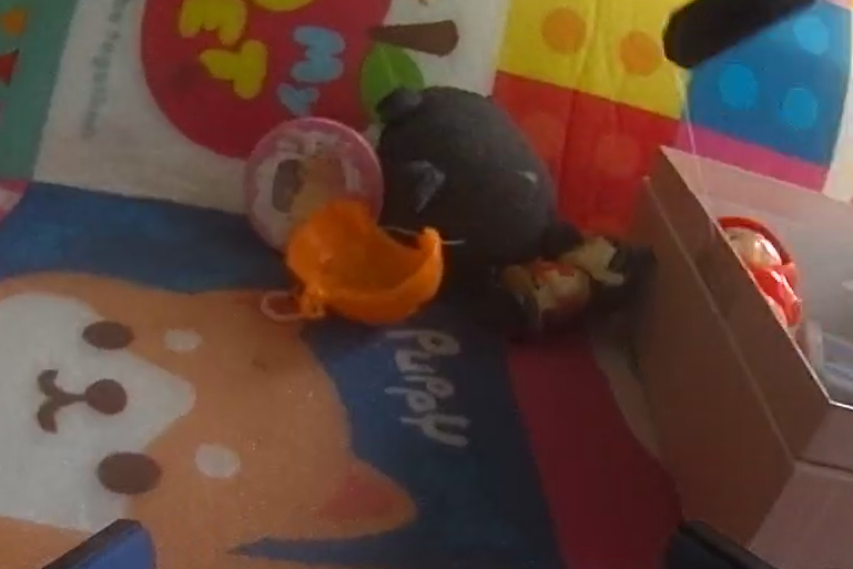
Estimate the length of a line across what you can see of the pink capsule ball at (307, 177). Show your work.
Physical span ~ 5.5 cm
Opposite edges: (245, 202), (374, 151)
Span in the image = sqrt((374 - 245)**2 + (202 - 151)**2) = 139 px
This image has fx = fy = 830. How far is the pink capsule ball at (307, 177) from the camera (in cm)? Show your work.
Depth = focal length * physical span / span in the image = 830 * 5.5 / 139 = 32.8 cm
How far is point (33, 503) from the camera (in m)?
0.189
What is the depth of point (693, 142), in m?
0.398
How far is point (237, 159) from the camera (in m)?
0.359
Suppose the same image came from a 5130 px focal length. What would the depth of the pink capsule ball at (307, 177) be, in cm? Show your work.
Depth = focal length * physical span / span in the image = 5130 * 5.5 / 139 = 203.0 cm
